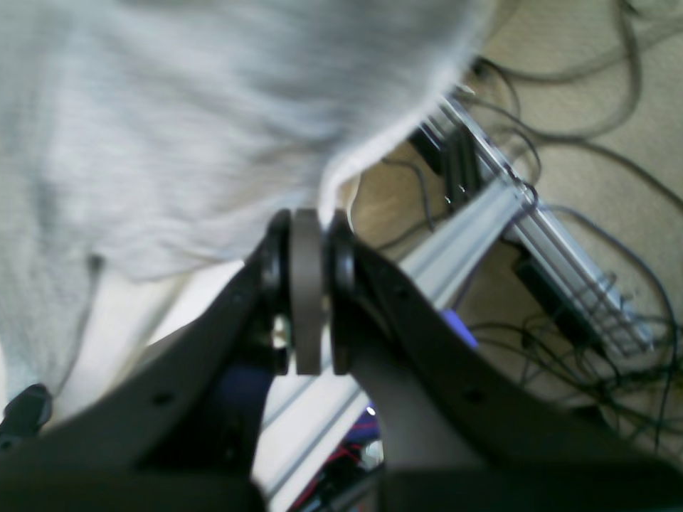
Query: What's the depth of the surface at (513, 254) in this frame?
Result: The depth is 85.6 cm.
Query: Work out how far the aluminium frame rail located at (504, 214) is from the camera's viewpoint.
Result: It's 66.5 cm away.
Query: Quick one: depth of the surface at (200, 391)?
Result: 5.8 cm or so.
Query: Estimate depth: the surface at (499, 55).
Result: About 72.8 cm from the camera.
Query: State how much farther from the camera the surface at (586, 125) is than the surface at (304, 318).
Result: Estimated 60.7 cm.
Query: For this image, determine the depth of the surface at (482, 139).
Result: Close to 78.3 cm.
Query: What's the depth to the surface at (425, 144)?
Result: Depth: 82.8 cm.
